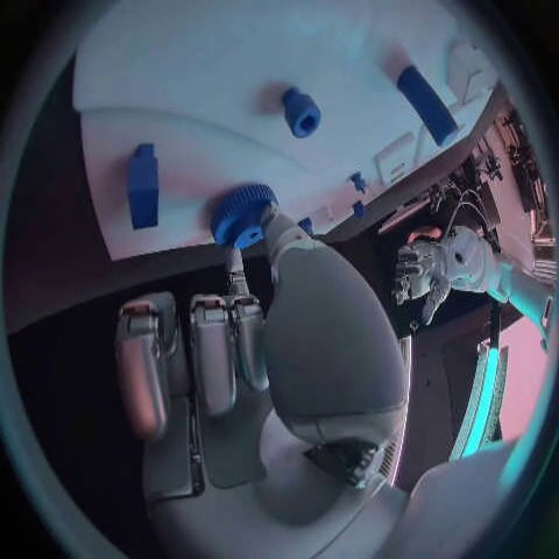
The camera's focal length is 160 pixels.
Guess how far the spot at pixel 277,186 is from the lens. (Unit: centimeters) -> 12.7 centimeters or so.
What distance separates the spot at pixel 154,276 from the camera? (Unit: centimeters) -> The depth is 16.8 centimeters.
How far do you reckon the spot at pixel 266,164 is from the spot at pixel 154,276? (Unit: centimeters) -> That's roughly 17.7 centimeters.
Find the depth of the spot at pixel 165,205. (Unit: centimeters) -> About 8.4 centimeters from the camera.
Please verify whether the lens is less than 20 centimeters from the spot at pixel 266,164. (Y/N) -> Y
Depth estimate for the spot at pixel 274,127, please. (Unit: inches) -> Close to 2.7 inches.
